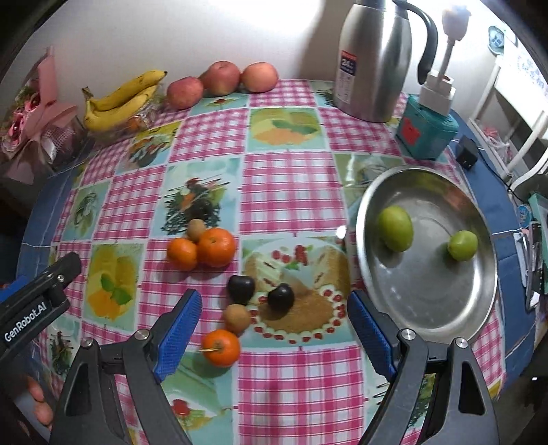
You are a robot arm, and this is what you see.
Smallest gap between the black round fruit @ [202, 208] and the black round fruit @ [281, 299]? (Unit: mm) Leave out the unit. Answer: 112
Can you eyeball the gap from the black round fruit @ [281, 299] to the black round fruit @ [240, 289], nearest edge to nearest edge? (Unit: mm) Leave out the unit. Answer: 13
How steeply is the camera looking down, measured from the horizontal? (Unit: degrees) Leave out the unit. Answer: 64
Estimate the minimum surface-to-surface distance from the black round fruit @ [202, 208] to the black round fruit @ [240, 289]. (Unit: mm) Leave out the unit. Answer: 80
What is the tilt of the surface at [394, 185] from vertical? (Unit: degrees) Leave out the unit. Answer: 37
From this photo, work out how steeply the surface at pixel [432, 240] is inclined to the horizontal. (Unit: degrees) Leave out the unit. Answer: 1
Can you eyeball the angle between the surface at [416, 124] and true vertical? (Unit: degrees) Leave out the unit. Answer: 5
